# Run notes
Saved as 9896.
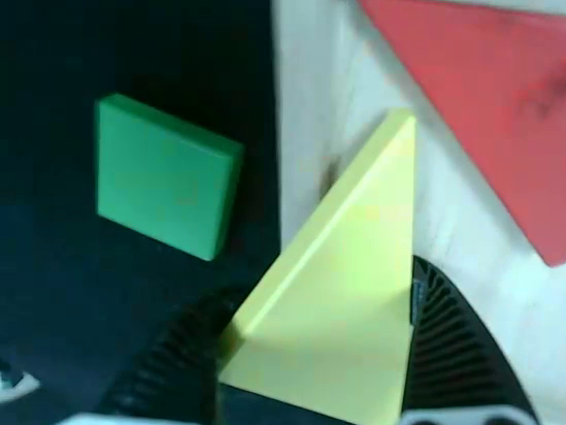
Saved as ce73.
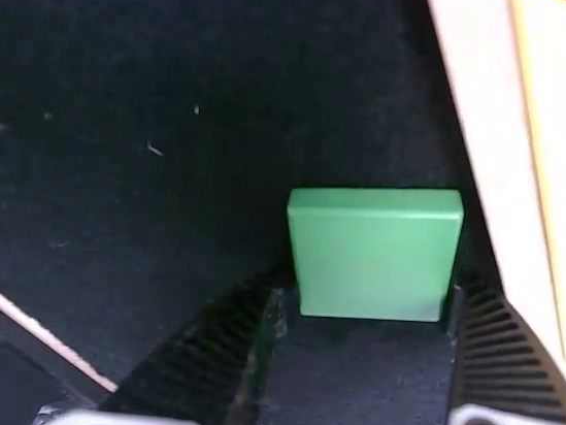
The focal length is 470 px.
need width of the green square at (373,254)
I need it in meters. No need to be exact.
0.04 m.
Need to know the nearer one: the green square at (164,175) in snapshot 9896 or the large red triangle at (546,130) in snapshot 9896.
The large red triangle.
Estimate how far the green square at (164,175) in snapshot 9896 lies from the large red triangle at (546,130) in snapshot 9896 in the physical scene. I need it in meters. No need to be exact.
0.09 m.
